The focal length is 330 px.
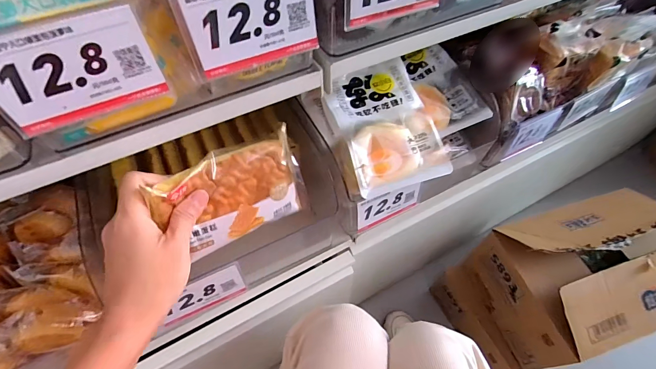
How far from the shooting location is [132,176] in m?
0.280

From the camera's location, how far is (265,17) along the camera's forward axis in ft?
0.805

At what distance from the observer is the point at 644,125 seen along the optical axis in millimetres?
1117

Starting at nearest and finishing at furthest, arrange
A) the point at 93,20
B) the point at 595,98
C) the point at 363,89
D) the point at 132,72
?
the point at 93,20 < the point at 132,72 < the point at 363,89 < the point at 595,98

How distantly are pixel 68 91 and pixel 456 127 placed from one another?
0.428m

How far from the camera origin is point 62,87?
21.6 centimetres

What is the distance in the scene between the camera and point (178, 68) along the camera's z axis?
0.270m

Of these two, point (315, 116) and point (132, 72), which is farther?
point (315, 116)

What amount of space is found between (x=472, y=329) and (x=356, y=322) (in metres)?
0.464

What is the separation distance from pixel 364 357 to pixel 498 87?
0.380 meters

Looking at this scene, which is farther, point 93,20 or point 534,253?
point 534,253

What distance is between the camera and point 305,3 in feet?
0.830

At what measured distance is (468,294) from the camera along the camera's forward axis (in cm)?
74.2

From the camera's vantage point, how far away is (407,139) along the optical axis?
0.404 metres

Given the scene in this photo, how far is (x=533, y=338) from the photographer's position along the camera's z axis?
0.602m

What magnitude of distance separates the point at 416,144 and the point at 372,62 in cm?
11.5

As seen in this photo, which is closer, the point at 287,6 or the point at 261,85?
the point at 287,6

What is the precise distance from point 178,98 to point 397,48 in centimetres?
22.6

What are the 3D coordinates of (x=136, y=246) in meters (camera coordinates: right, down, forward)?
(-0.147, 0.048, 0.255)

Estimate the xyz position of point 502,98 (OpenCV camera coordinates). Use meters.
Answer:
(0.237, -0.117, 0.453)

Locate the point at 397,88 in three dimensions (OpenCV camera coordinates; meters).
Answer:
(0.088, -0.121, 0.417)

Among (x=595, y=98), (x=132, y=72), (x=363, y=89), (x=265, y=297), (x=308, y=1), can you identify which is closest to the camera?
(x=132, y=72)

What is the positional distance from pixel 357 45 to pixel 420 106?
0.410 ft
